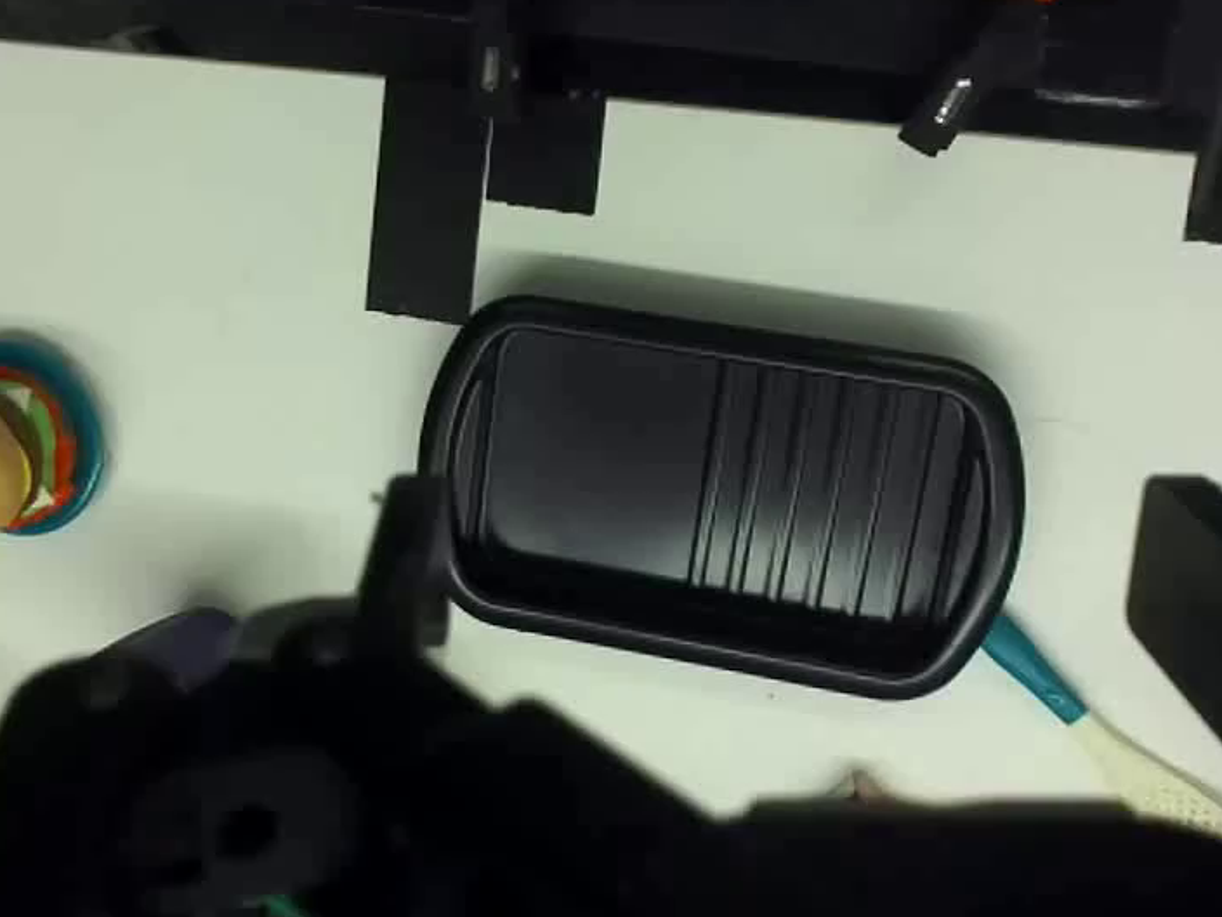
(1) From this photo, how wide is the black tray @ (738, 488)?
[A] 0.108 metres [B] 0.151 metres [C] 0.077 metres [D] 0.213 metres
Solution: B
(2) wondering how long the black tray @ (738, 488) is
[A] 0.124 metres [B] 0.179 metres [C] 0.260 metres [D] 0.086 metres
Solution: C
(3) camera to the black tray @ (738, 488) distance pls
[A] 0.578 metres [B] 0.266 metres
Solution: A
